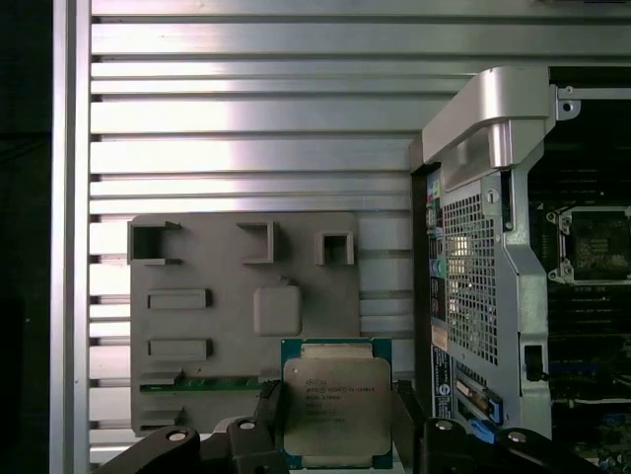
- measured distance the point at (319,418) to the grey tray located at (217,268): 24.5 cm.
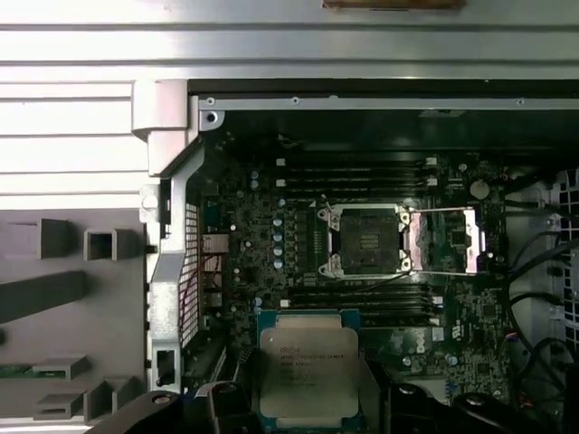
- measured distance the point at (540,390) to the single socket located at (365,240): 23.3 cm.
